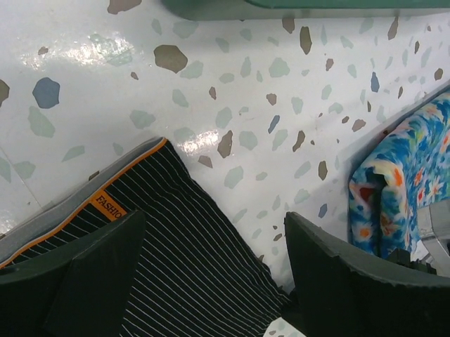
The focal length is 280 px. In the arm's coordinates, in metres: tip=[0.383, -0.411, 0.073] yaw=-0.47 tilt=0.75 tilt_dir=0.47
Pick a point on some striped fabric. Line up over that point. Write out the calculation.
Striped fabric: pixel (202, 284)
Where the gripper would land: (181, 189)
Gap right in the picture ≈ 0.016 m
Gap up in the picture ≈ -0.087 m
Picture right, in the arm's axes = (cos(yaw), sin(yaw)) = (cos(-0.47), sin(-0.47)) = (0.892, -0.453)
Picture up, in the arm's axes = (-sin(yaw), cos(yaw)) = (0.453, 0.892)
Move = gap right · picture right + gap up · picture up = 0.016 · (0.892, -0.453) + (-0.087) · (0.453, 0.892) = (-0.025, -0.085) m
New position = tip + move = (0.383, -0.411) + (-0.025, -0.085) = (0.358, -0.496) m
Length of the move = √((-0.025)² + (-0.085)²) = 0.089 m
Lined up to begin with (within 0.02 m)? 0.089 ≥ 0.02, so no
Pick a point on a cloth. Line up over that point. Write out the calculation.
Cloth: pixel (403, 177)
Where the gripper would land: (181, 189)
Gap right in the picture ≈ 0.209 m
Gap up in the picture ≈ -0.009 m (measured in the arm's xy plane; from this camera angle, the point appears above the landing spot)
Picture right, in the arm's axes = (cos(yaw), sin(yaw)) = (cos(-0.47), sin(-0.47)) = (0.892, -0.453)
Picture up, in the arm's axes = (-sin(yaw), cos(yaw)) = (0.453, 0.892)
Move = gap right · picture right + gap up · picture up = 0.209 · (0.892, -0.453) + (-0.009) · (0.453, 0.892) = (0.182, -0.103) m
New position = tip + move = (0.383, -0.411) + (0.182, -0.103) = (0.565, -0.514) m
Length of the move = √(0.182² + (-0.103)²) = 0.209 m
Lined up to begin with (within 0.02 m)? 0.209 ≥ 0.02, so no
